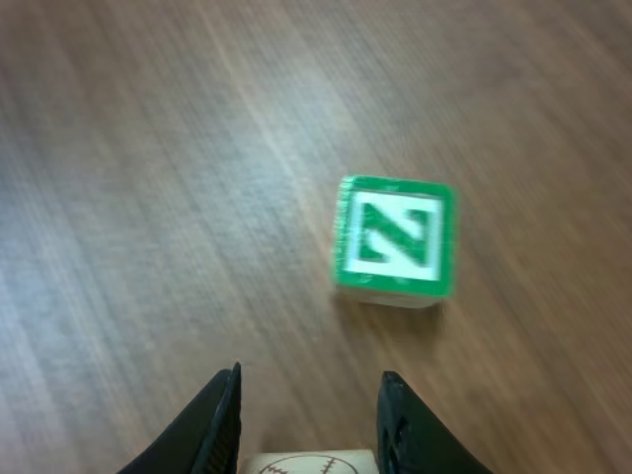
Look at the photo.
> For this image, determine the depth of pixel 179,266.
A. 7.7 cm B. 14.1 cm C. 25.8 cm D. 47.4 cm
B
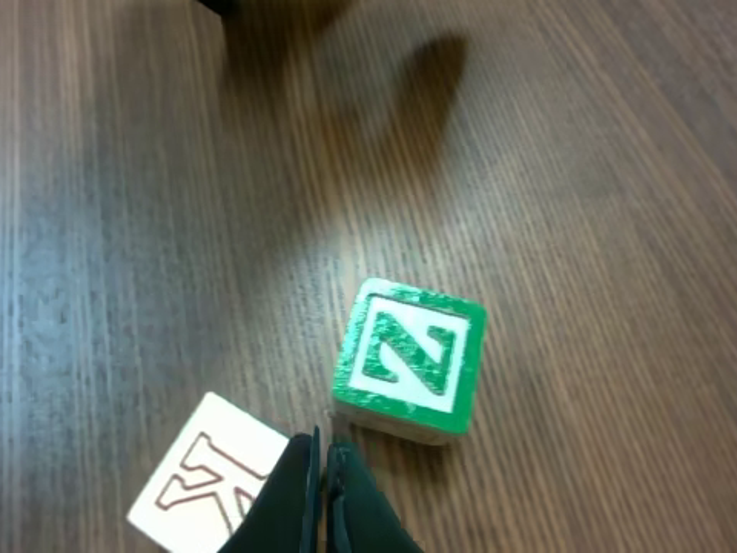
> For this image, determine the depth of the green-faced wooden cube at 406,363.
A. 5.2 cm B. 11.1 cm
B
